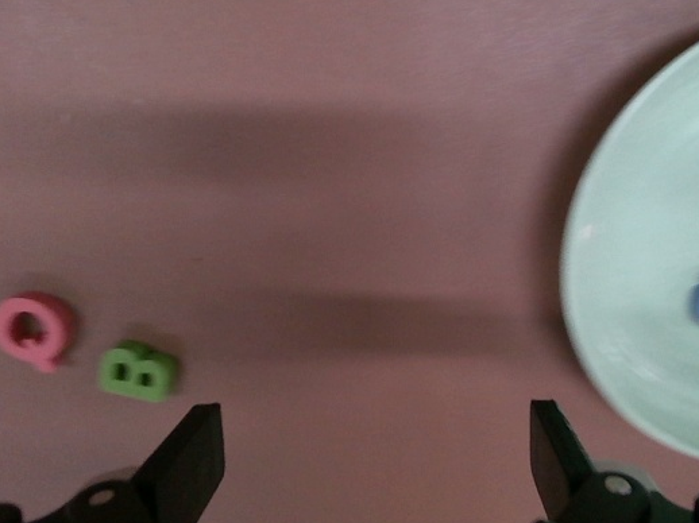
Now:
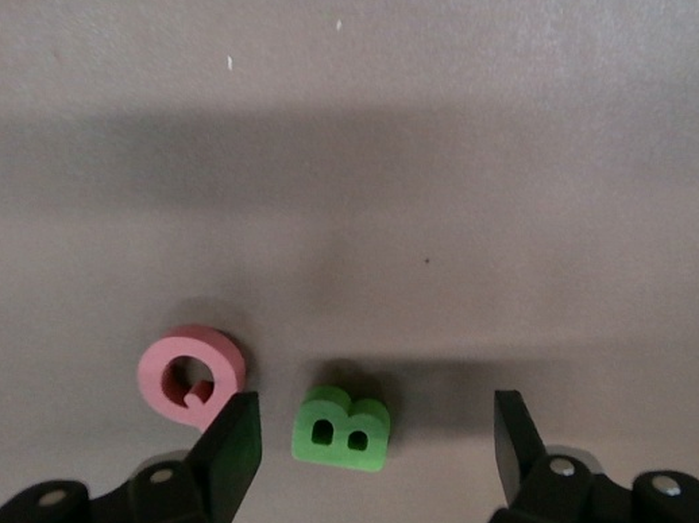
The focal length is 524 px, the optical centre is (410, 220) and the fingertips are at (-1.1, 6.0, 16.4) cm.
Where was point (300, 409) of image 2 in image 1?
[107, 354]
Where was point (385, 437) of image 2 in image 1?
[168, 378]
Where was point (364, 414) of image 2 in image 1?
[153, 361]
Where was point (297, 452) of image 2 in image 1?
[102, 385]
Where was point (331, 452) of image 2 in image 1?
[127, 386]
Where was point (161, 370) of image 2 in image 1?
[6, 320]
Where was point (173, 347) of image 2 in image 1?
[17, 305]
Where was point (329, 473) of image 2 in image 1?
[125, 402]
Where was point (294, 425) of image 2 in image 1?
[102, 366]
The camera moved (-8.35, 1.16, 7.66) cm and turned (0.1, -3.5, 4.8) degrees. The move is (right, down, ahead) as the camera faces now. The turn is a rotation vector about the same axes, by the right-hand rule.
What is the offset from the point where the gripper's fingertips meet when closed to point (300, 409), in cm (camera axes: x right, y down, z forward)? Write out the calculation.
Match in image 1: (107, 354)
Lens distortion: small
With the camera's turn undone = (107, 354) rotated by (-0.1, 3.5, -4.8) degrees = (160, 374)
Parallax in x = 160 - 300 = -140 px
Pixels from centre = 160 - 410 = -250 px
Depth = (focal length * move right - pixels from centre * move ahead) / parallax = (524 * (-8.35) - (-250) * 7.66) / (-140) = (-4375.4 - (-1915)) / (-140) = -2460.4 / (-140) = 17.6 cm
Right of the camera = (x - centre x) * depth / focal length = (300 - 410) * 17.6 / 524 = -3.7 cm
Down from the camera = (y - centre y) * depth / focal length = (409 - 220) * 17.6 / 524 = 6.3 cm
Offset = (right, down, depth) - fingertips = (-3.7, 6.3, 17.6) - (-1.1, 6.0, 16.4) = (-2.6, 0.3, 1.2) cm
Between the fingers? maybe
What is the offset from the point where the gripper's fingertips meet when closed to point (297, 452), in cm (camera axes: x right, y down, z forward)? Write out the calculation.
Match in image 1: (102, 385)
Lens distortion: small
With the camera's turn undone = (102, 385) rotated by (-0.1, 3.5, -4.8) degrees = (158, 404)
Parallax in x = 158 - 297 = -139 px
Pixels from centre = 158 - 410 = -252 px
Depth = (focal length * move right - pixels from centre * move ahead) / parallax = (524 * (-8.35) - (-252) * 7.66) / (-139) = (-4375.4 - (-1930.32)) / (-139) = -2445.08 / (-139) = 17.6 cm
Right of the camera = (x - centre x) * depth / focal length = (297 - 410) * 17.6 / 524 = -3.8 cm
Down from the camera = (y - centre y) * depth / focal length = (452 - 220) * 17.6 / 524 = 7.8 cm
Offset = (right, down, depth) - fingertips = (-3.8, 7.8, 17.6) - (-1.1, 6.0, 16.4) = (-2.7, 1.8, 1.2) cm
Between the fingers? no
